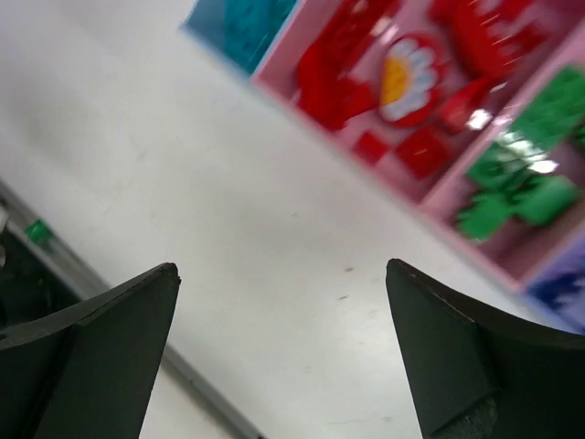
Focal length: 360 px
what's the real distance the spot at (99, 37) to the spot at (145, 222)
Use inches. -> 8.1 in
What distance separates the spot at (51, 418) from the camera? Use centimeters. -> 7.3 cm
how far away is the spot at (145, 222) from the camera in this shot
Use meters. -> 0.395 m
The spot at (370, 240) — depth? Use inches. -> 12.4 in
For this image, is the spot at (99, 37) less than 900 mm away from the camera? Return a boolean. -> true
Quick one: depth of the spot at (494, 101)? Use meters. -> 0.265 m
